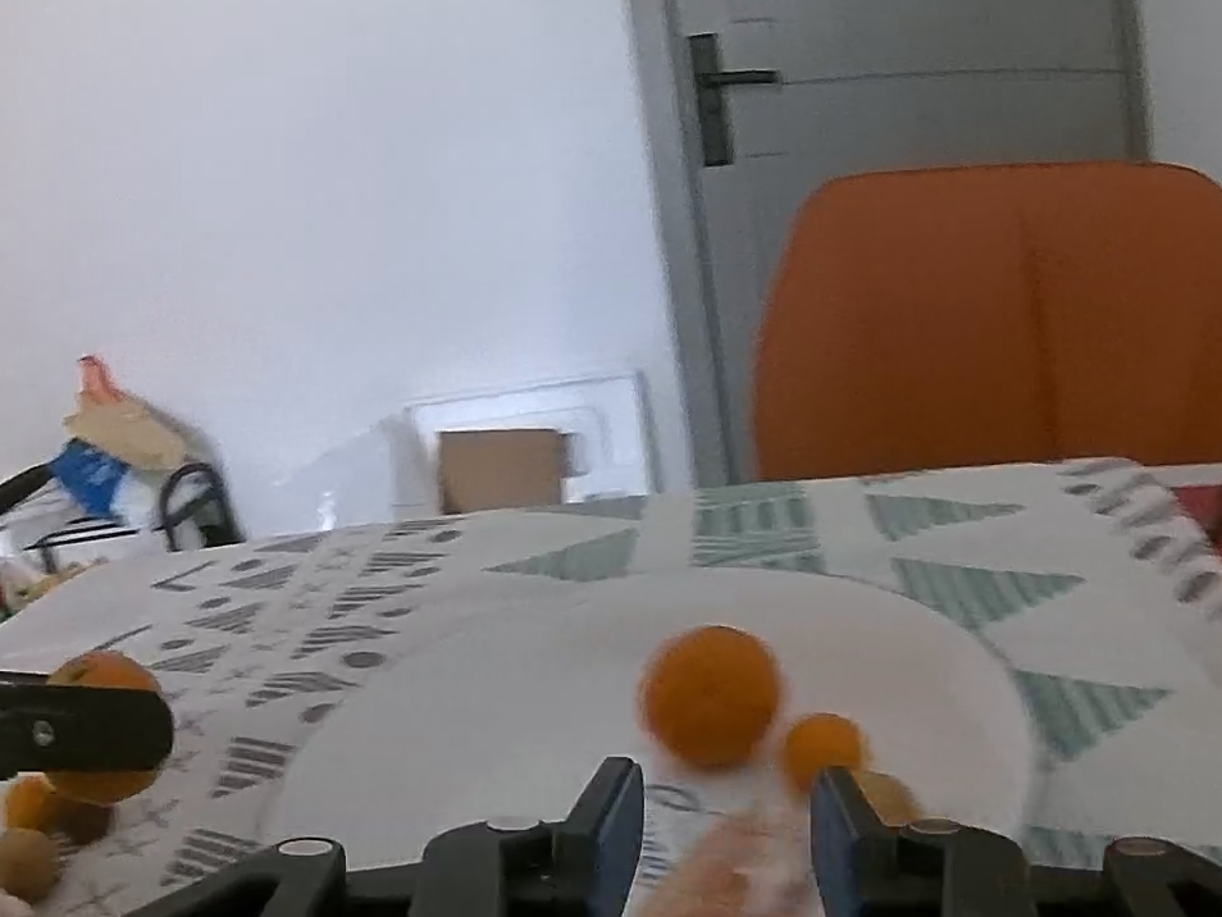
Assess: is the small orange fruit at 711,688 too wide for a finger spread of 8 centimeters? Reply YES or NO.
NO

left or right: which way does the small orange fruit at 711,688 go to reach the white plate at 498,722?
Left

